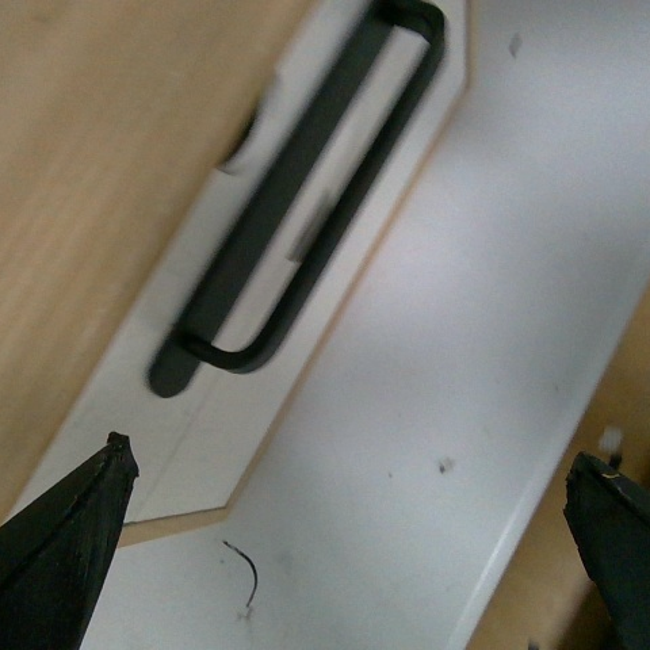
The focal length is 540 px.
Looking down the gripper's axis, how far ahead of the tips is the handle near (293, 203)? Answer in cm. Return JSON.
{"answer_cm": 12.4}
Side offset from my fingertips to the handle near (293, 203)? Answer in cm. Return JSON. Positive means right.
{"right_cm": -0.8}
